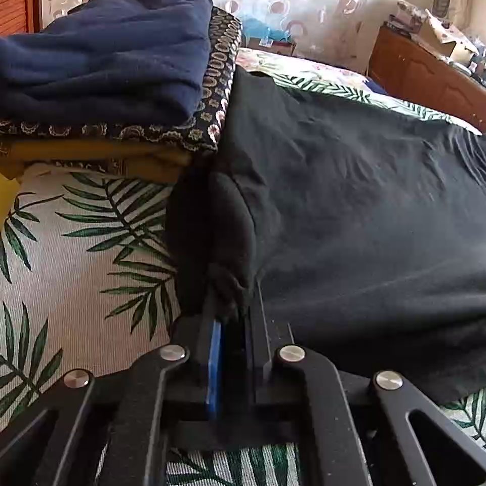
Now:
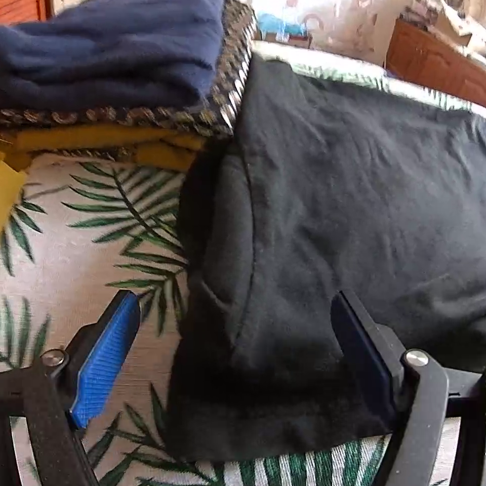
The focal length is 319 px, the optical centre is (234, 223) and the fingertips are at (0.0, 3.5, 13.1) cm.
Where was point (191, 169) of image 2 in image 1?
[178, 182]
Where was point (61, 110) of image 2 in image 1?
[55, 124]
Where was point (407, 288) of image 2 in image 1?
[379, 292]
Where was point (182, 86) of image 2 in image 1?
[172, 106]
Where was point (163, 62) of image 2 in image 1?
[154, 81]
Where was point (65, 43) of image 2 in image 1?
[59, 58]
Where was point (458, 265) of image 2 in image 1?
[429, 270]
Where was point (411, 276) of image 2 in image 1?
[383, 281]
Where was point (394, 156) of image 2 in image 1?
[370, 169]
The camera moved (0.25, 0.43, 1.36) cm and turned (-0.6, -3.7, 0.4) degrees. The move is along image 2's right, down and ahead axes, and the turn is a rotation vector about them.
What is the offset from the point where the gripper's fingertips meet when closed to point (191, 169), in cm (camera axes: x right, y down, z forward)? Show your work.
In image 1: (178, 182)
Lens distortion: too large to triangulate
Depth by eye ≈ 18.0 cm
Right of the camera = (x - centre x) * depth / focal length = (191 - 234) * 18.0 / 319 = -2.4 cm
Down from the camera = (y - centre y) * depth / focal length = (169 - 223) * 18.0 / 319 = -3.0 cm
From the fingertips = (right, down, depth) - fingertips = (-2.4, -3.0, 18.0) - (0.0, 3.5, 13.1) = (-2.4, -6.5, 4.9) cm
Between the fingers? no
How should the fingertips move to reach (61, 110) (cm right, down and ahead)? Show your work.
In image 1: (55, 124)
Lens distortion: significant, but it mostly cancels in the depth
Without the rotation = (55, 124) rotated by (0.6, 3.7, -0.4) degrees = (80, 125)
Disparity in x = 80 - 61 = 19 px
Pixels from centre = 80 - 234 = -154 px
Depth = (focal length * move right - pixels from centre * move ahead) / disparity = (319 * 0.25 - (-154) * 1.36) / 19 = (79.75 - (-209.44)) / 19 = 289.19 / 19 = 15.2 cm
Right of the camera ≈ -9.8 cm
Down from the camera ≈ -6.3 cm
From the fingertips = (right, down, depth) - fingertips = (-9.8, -6.3, 15.2) - (0.0, 3.5, 13.1) = (-9.8, -9.8, 2.1) cm
Between the fingers? no
